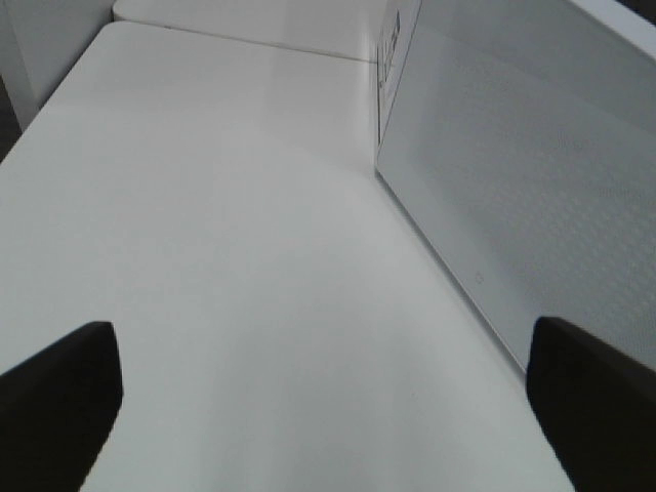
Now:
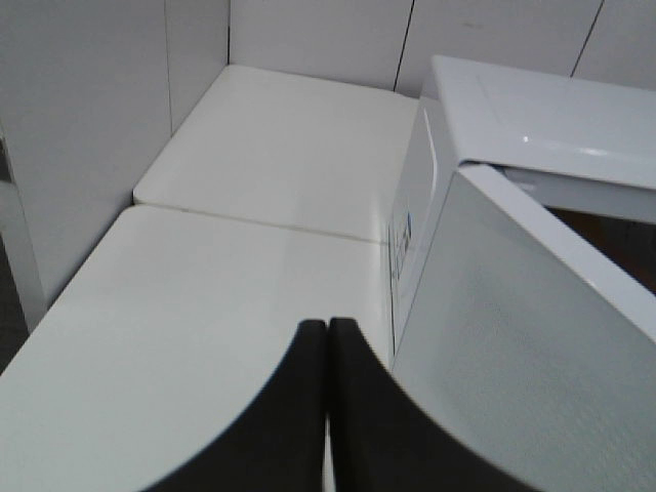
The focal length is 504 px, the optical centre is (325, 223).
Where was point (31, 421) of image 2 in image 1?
[37, 195]
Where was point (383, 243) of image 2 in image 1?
[372, 62]
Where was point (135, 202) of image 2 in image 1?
[115, 18]
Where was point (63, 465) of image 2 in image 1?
[72, 227]
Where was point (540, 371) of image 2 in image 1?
[513, 114]
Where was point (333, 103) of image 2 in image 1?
out of view
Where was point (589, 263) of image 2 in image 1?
out of view
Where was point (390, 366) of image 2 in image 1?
[375, 163]
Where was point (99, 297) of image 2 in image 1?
[90, 100]
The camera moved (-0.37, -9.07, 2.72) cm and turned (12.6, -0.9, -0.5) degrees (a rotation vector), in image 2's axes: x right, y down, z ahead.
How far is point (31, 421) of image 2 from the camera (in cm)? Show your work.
Match in image 1: (37, 195)
Lens distortion: small
Corrected for the turn = (37, 195) rotated by (-12.6, 0.9, 0.5) degrees = (44, 304)
Disparity in y = 304 - 421 = -117 px
Pixels from centre = 304 - 223 = 81 px
Depth = (focal length * move down - pixels from centre * move ahead) / disparity = (504 * (-9.07) - 81 * 2.72) / (-117) = (-4571.28 - 220.32) / (-117) = -4791.6 / (-117) = 41.0 cm
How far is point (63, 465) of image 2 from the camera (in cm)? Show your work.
Match in image 1: (72, 227)
Lens distortion: small
Corrected for the turn = (72, 227) rotated by (-12.6, 0.9, 0.5) degrees = (75, 337)
Disparity in y = 337 - 465 = -128 px
Pixels from centre = 337 - 223 = 114 px
Depth = (focal length * move down - pixels from centre * move ahead) / disparity = (504 * (-9.07) - 114 * 2.72) / (-128) = (-4571.28 - 310.08) / (-128) = -4881.36 / (-128) = 38.1 cm
